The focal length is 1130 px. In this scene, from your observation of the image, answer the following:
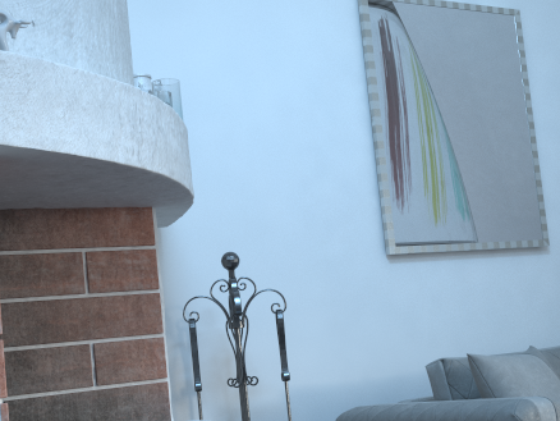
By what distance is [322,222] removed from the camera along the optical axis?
480 centimetres

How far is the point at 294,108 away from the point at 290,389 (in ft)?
3.86

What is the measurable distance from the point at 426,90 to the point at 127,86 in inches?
92.5

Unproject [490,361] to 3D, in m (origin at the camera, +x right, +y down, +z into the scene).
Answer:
(0.75, 0.54, 3.99)

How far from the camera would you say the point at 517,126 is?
17.8 feet

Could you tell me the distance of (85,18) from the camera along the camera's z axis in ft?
10.6

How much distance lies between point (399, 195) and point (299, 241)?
21.6 inches

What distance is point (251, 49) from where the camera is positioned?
187 inches

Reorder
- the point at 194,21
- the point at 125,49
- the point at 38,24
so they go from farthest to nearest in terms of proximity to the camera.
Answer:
the point at 194,21, the point at 125,49, the point at 38,24

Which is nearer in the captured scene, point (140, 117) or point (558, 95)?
point (140, 117)

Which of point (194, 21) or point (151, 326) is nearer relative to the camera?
point (151, 326)

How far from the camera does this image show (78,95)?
113 inches

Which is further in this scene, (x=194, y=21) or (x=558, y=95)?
(x=558, y=95)

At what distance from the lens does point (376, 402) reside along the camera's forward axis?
4785mm

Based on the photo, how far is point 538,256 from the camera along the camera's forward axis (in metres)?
5.40

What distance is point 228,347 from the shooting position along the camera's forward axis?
4480 mm

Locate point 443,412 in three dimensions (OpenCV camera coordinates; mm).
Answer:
(557, 692, 3840)

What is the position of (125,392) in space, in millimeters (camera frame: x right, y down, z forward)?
(-480, 572, 3643)

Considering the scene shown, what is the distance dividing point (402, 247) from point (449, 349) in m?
0.52

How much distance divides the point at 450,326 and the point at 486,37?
1.42m

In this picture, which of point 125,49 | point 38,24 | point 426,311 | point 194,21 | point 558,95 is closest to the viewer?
point 38,24

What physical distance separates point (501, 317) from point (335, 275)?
36.7 inches

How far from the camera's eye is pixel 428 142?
5.12 metres
